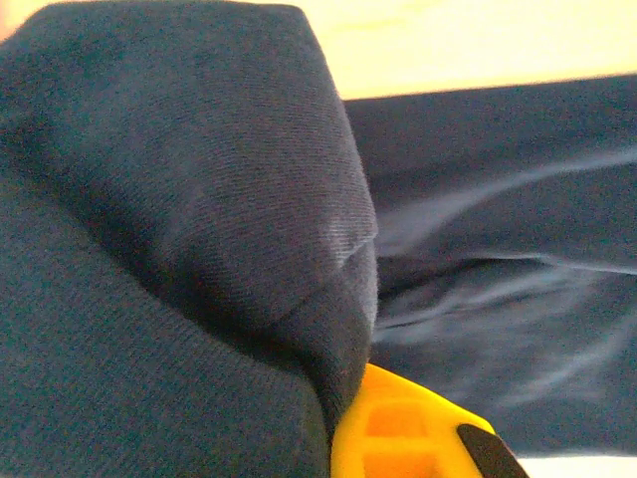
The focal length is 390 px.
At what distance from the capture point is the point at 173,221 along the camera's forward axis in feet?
0.20

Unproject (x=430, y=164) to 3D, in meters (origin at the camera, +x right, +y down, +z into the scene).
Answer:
(0.059, -0.039, 0.207)

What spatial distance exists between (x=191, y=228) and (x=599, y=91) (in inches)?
8.51

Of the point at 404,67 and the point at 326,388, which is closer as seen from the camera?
the point at 326,388

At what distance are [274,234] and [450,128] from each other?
167mm

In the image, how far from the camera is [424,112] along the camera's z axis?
203 mm

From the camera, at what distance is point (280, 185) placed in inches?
2.62

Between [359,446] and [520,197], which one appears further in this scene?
[520,197]

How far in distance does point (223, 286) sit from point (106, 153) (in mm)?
29

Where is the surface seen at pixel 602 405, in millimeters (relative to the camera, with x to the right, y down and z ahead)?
(162, 95, 221)

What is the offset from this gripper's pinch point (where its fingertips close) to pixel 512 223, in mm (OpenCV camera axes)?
(100, -43, 111)

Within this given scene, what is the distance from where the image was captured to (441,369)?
0.23m

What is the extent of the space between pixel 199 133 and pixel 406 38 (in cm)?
16.9

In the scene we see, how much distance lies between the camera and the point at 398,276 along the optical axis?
21.7cm

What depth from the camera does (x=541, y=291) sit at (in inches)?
8.39

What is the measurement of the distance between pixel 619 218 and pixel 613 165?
0.088 ft

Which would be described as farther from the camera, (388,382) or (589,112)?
(589,112)

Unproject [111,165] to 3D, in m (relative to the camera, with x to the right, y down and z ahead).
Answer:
(-0.034, -0.012, 0.064)

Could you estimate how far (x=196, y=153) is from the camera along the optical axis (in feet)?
0.21

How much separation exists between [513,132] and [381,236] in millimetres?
86

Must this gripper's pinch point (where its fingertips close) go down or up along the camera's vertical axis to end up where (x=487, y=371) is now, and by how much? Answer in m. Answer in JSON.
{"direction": "down", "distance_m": 0.043}

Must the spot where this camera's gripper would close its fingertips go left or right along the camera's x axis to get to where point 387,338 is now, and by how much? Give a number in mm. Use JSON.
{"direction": "right", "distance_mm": 38}

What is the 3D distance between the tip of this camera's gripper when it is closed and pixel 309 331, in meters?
0.03

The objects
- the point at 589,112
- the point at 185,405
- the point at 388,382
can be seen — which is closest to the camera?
the point at 185,405

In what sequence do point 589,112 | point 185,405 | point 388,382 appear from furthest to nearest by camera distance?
point 589,112, point 388,382, point 185,405

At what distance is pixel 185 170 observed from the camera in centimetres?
6.3

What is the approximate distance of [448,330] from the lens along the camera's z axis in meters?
0.22
